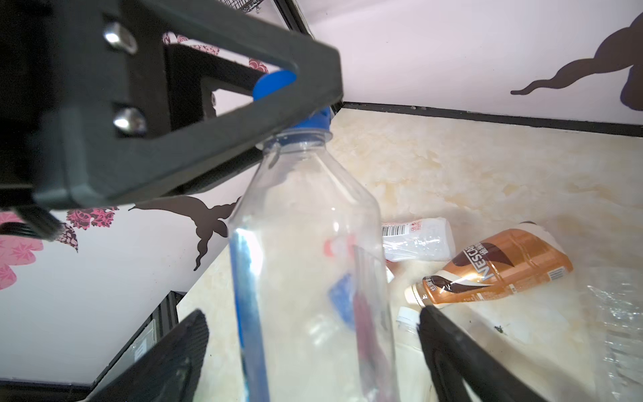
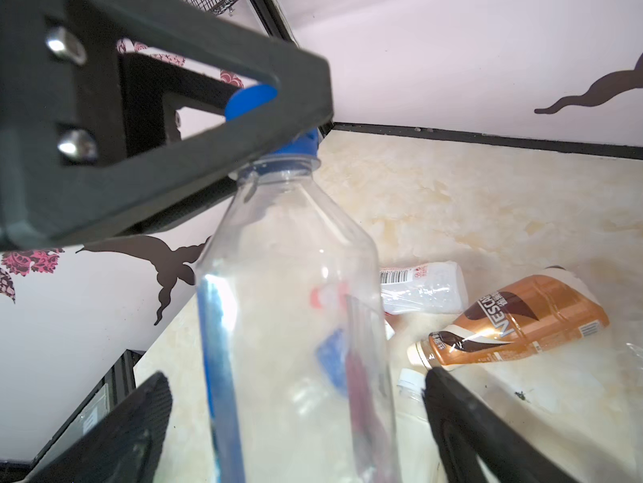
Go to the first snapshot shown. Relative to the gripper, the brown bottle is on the right.
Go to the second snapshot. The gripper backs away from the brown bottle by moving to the left.
